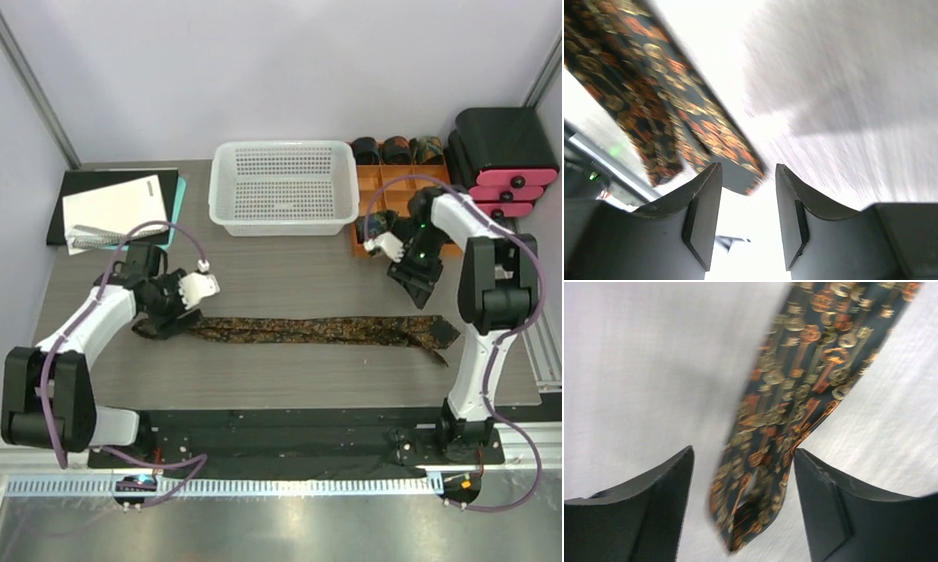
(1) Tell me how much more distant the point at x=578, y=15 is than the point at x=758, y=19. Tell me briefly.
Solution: The point at x=578, y=15 is 2.6 centimeters farther back.
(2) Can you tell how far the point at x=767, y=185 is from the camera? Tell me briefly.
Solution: The depth is 22.8 centimeters.
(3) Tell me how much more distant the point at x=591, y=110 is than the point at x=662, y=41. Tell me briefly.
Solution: Estimated 8.4 centimeters.
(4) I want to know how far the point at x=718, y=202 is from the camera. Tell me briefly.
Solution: The depth is 13.4 centimeters.
